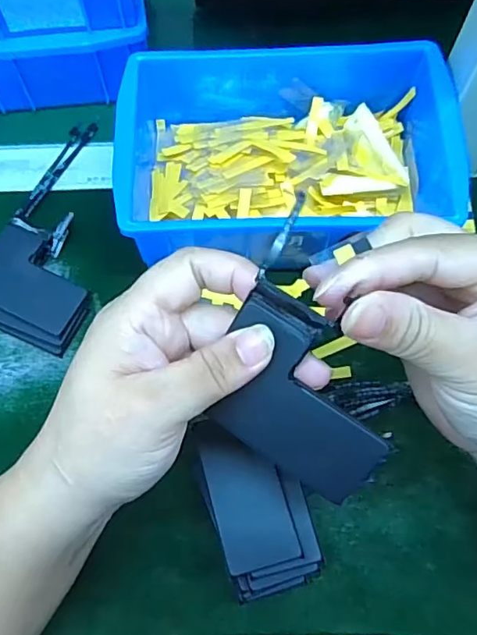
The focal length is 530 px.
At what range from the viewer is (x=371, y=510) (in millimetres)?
294

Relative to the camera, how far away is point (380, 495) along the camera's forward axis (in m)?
0.298

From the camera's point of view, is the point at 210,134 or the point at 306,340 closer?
the point at 306,340

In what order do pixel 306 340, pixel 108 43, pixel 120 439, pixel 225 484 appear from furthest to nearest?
pixel 108 43 → pixel 225 484 → pixel 306 340 → pixel 120 439

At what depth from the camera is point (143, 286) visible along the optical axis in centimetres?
19.8

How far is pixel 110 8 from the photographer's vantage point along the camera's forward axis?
350 mm

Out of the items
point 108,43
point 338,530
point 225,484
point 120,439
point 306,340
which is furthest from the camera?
point 108,43

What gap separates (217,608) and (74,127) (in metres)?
0.350

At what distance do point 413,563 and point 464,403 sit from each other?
141 mm

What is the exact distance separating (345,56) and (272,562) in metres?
0.313

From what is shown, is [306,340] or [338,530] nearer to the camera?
[306,340]

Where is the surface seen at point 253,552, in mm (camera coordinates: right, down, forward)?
(7, 113, 243)

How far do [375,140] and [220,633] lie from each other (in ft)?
1.021

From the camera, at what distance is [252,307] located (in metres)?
0.201

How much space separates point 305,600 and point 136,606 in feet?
0.300

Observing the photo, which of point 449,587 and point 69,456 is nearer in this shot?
point 69,456

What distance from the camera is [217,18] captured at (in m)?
0.480

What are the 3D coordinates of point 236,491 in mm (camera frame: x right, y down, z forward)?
(-1, 86, 252)

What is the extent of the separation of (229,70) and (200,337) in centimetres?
24.5

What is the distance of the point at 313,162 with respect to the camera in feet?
1.202

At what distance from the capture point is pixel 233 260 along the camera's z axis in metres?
0.204

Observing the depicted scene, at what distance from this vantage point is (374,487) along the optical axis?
29.9 centimetres

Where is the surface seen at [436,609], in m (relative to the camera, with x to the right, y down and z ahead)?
(0.105, 0.157, 0.273)
